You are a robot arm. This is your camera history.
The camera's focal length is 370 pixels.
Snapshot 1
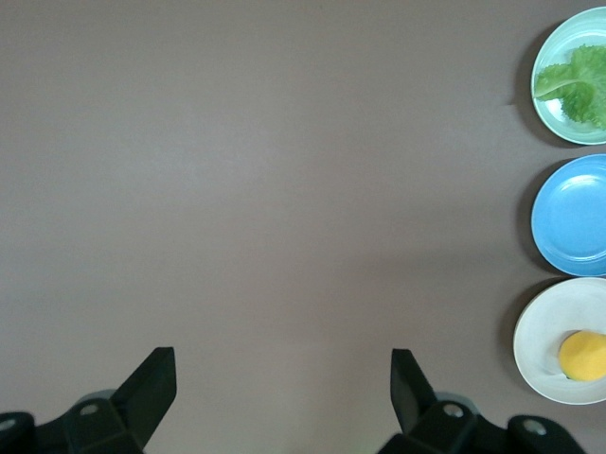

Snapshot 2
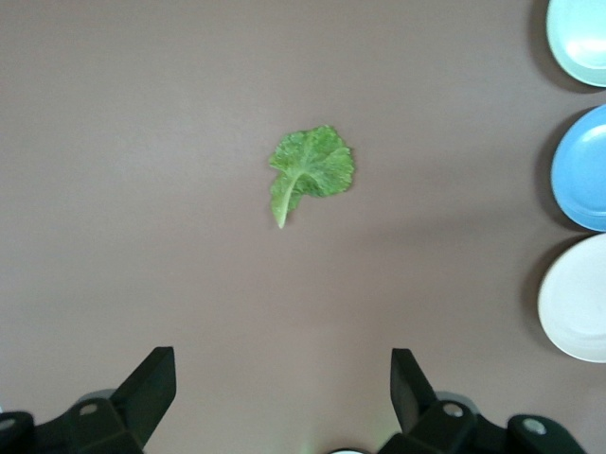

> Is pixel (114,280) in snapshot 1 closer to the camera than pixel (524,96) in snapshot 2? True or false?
False.
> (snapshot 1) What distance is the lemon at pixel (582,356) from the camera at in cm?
58.4 cm.
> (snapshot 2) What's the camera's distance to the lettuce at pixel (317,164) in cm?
57.5 cm.
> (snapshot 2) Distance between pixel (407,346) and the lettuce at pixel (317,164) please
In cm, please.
35.6 cm.
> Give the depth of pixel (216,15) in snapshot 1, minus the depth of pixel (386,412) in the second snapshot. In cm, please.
-9.3 cm.
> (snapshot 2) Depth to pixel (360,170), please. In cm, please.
59.0 cm.
